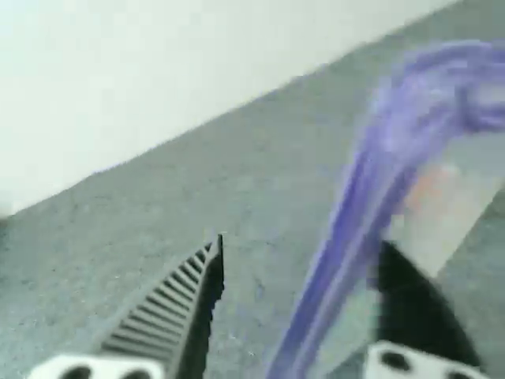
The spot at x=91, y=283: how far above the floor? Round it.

Approx. 0.00 meters.

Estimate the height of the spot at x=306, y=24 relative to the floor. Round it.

Approx. 0.07 meters.

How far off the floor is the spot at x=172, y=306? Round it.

Approx. 0.22 meters.

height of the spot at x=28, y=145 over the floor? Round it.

Approx. 0.08 meters.

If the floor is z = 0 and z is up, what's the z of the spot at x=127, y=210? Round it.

Approx. 0.00 meters.

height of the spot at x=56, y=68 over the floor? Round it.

Approx. 0.14 meters.

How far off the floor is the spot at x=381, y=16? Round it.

Approx. 0.03 meters.

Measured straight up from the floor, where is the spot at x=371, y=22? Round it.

Approx. 0.03 meters.

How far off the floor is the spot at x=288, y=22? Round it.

Approx. 0.08 meters.

